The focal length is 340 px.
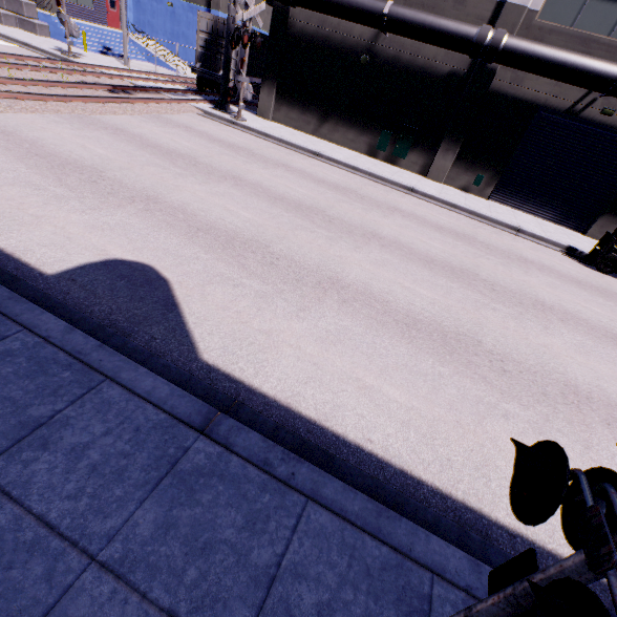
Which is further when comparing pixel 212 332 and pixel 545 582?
pixel 212 332

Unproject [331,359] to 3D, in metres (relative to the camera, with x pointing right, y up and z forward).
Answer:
(0.35, -0.80, 5.27)

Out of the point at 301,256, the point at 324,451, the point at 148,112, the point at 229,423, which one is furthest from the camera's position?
the point at 148,112

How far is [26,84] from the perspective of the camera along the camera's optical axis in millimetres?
13175

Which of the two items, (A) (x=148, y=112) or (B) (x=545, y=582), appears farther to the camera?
(A) (x=148, y=112)

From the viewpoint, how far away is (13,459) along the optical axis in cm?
278

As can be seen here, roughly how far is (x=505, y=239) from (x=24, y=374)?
1561 cm

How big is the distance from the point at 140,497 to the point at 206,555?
29.2 inches

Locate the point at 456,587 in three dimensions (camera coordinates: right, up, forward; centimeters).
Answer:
(130, -245, 291)

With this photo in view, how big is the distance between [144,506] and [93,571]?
1.65ft

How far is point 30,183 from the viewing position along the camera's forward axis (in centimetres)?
728

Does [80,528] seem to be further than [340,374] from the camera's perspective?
No

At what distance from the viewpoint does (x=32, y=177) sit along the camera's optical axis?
749cm

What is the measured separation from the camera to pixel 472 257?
1106cm

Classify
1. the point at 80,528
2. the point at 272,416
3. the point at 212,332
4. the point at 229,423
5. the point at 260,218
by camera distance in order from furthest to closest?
the point at 260,218
the point at 212,332
the point at 272,416
the point at 229,423
the point at 80,528

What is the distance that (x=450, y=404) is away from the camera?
204 inches

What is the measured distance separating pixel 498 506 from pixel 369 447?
163 centimetres

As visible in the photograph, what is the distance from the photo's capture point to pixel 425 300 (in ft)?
25.4

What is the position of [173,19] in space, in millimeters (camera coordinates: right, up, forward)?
(-12348, 26410, 31158)

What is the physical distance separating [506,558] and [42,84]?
66.2 ft

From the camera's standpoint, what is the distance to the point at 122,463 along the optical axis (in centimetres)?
299

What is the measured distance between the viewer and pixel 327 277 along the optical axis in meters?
7.40

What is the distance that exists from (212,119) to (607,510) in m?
20.7
